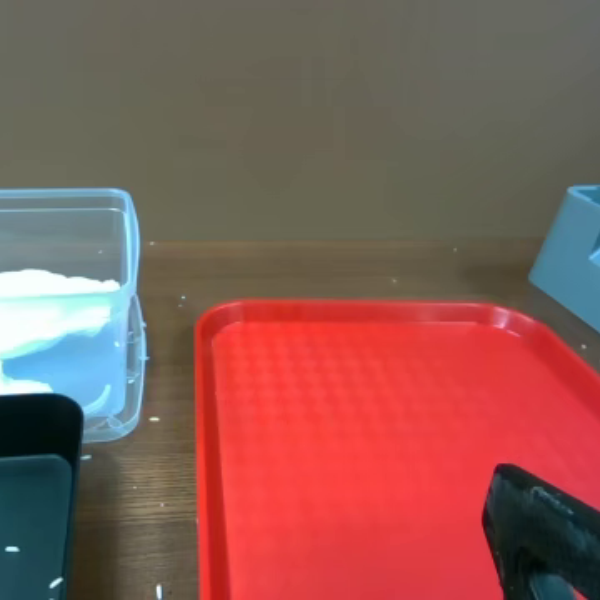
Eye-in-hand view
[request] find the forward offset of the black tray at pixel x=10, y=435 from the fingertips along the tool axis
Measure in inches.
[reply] Roughly 7.0 inches.
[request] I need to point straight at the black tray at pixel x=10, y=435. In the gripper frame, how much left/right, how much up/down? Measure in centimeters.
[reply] 12.7 centimeters left; 13.7 centimeters down.
